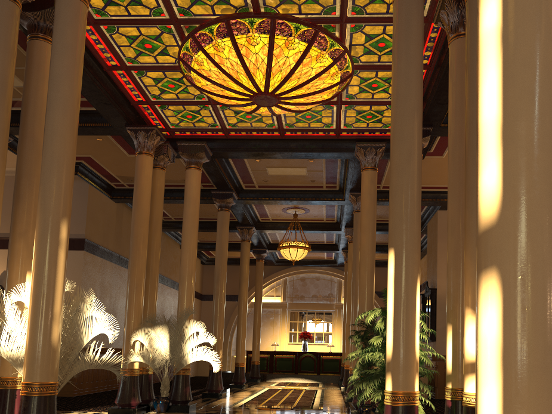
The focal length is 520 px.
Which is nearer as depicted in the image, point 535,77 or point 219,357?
point 535,77

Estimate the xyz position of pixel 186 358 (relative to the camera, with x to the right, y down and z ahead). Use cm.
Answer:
(-185, 316, 1062)

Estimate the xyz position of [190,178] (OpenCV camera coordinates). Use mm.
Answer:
(-1913, -593, 11982)

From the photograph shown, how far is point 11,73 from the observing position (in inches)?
262

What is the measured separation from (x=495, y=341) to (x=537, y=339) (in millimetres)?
155

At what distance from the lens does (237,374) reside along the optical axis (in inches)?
703

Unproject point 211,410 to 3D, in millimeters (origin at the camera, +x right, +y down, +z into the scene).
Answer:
(-1372, 4414, 10845)

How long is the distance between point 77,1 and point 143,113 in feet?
15.7

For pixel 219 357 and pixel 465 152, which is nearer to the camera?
pixel 465 152

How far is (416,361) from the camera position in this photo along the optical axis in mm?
5159

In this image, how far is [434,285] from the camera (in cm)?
1620

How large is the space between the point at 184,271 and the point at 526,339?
9.99 meters

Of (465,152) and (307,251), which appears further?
(307,251)

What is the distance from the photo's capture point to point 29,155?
712cm

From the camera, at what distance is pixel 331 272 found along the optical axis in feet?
88.9

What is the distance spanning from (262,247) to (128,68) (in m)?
14.0

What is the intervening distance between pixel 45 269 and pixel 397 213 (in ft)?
12.7

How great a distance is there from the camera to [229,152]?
1255 centimetres

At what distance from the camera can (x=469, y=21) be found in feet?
20.3

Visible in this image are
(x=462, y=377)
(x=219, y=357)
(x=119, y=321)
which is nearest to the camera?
(x=462, y=377)

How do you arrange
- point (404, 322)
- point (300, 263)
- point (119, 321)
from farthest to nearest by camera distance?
point (300, 263) → point (119, 321) → point (404, 322)

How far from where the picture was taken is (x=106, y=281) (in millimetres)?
16065

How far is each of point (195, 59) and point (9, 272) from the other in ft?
14.3
